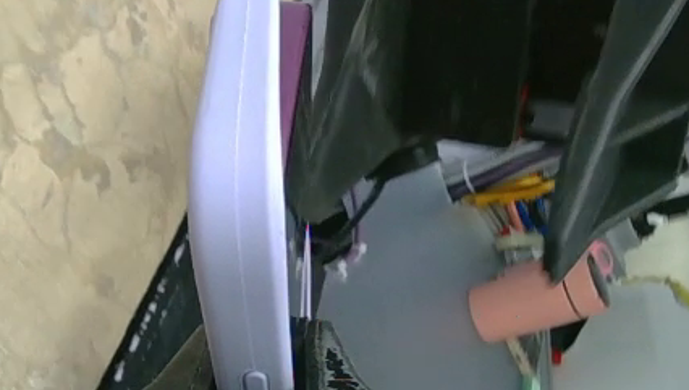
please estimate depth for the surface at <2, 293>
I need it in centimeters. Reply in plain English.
30.5 centimetres, roughly.

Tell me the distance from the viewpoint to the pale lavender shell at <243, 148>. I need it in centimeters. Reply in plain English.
Estimated at 8.9 centimetres.

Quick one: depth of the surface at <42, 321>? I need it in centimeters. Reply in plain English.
Somewhere near 31.8 centimetres.

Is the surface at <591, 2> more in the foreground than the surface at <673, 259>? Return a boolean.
true

